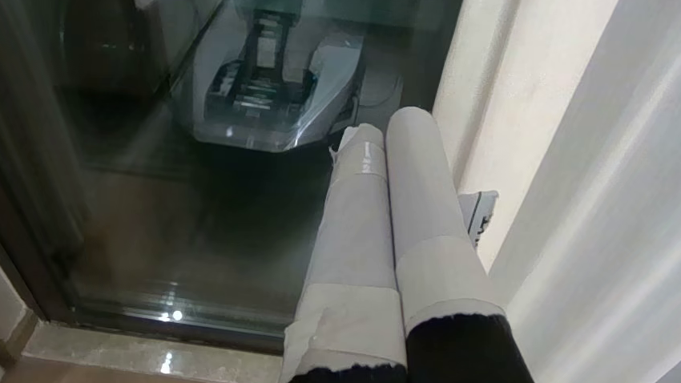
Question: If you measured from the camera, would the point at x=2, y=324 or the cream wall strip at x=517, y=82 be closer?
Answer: cream wall strip at x=517, y=82

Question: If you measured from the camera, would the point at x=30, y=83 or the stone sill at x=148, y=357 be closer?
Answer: point at x=30, y=83

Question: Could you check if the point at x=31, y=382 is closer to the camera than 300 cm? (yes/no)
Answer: Yes.

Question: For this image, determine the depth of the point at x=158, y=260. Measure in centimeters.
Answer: 108.7

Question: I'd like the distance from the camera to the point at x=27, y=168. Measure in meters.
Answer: 0.912

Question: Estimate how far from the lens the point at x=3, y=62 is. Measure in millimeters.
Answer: 744

